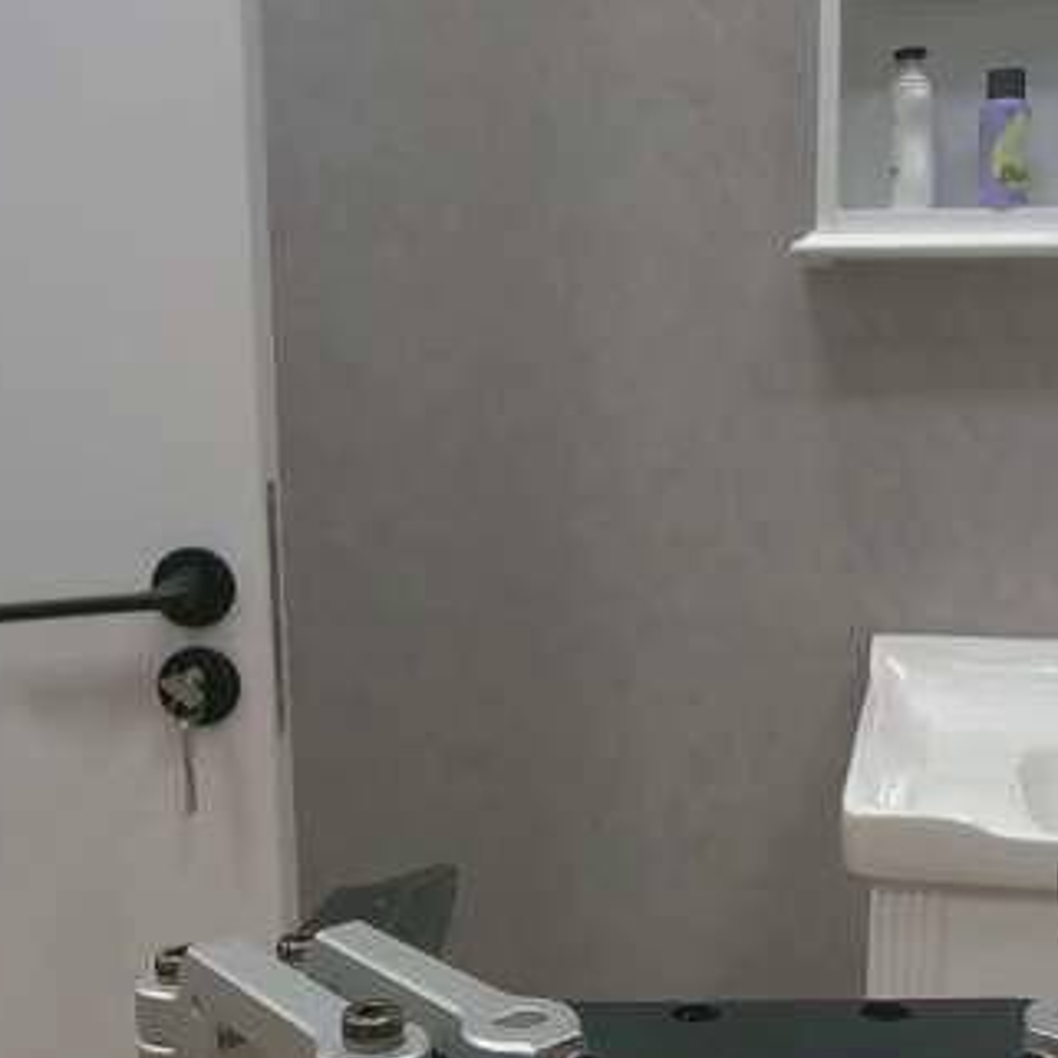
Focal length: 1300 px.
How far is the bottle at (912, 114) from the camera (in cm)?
114.4
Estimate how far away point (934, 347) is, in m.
1.162
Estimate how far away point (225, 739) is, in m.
0.727
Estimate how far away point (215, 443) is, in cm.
69.9
